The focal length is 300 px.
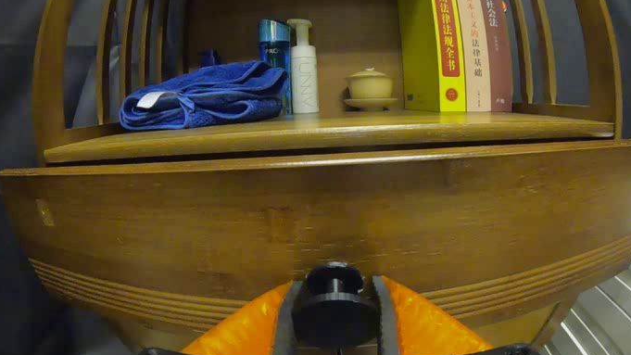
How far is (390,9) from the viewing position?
1.596 feet

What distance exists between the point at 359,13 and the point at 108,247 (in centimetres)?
58.2

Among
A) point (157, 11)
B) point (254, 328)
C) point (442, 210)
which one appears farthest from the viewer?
point (157, 11)

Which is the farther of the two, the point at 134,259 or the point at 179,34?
the point at 179,34

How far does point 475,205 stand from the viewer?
0.478 feet

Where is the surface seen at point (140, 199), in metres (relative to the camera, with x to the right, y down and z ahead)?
(-0.103, 0.017, 0.153)

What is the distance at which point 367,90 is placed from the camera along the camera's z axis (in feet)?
1.531

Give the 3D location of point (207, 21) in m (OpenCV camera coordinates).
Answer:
(-0.236, -0.364, 0.511)

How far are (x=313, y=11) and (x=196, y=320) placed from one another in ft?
1.928

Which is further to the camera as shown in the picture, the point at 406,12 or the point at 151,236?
the point at 406,12

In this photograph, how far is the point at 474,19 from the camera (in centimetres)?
33.4

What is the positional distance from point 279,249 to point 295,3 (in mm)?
553

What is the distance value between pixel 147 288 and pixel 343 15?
0.581 metres

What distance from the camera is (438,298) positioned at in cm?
16.2

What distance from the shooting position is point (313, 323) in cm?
11.4

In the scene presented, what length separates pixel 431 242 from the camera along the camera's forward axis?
0.499 feet

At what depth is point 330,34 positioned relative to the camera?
51.0 centimetres

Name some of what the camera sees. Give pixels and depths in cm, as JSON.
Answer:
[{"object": "folded blue towel", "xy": [206, 95], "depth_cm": 28.8}, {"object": "white pump bottle", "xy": [303, 69], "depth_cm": 48.8}, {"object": "saucer", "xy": [372, 104], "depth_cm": 47.2}]
